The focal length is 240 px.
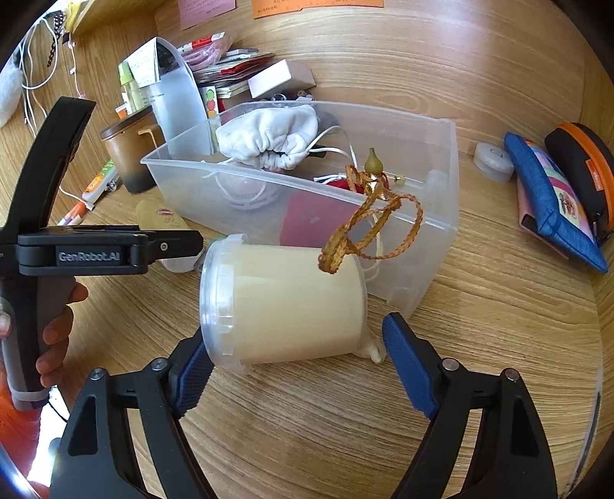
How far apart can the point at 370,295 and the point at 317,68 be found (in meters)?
0.339

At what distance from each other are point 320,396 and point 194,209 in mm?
180

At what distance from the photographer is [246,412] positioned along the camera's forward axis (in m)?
0.106

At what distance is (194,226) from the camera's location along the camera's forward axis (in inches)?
8.37

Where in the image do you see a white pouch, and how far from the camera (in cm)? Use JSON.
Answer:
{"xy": [269, 138], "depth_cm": 15.6}

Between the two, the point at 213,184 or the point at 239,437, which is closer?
the point at 239,437

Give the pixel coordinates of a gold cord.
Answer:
(368,226)

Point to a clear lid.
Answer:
(218, 301)

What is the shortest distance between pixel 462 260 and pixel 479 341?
0.224ft

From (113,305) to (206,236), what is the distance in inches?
4.43

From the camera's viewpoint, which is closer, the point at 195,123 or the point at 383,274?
the point at 383,274

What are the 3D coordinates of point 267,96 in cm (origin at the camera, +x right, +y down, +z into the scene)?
(-5.3, -23.3, 28.9)

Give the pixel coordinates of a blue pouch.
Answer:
(549,203)

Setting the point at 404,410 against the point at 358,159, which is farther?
the point at 358,159

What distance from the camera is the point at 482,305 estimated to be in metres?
0.130

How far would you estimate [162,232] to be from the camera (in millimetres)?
131

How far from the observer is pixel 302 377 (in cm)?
11.9

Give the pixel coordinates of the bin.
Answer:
(441, 191)

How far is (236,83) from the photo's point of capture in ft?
0.864

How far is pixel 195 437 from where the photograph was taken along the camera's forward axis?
9.4 cm

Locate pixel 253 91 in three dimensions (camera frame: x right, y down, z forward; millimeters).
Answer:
(-72, -236, 277)

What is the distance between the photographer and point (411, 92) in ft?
0.816
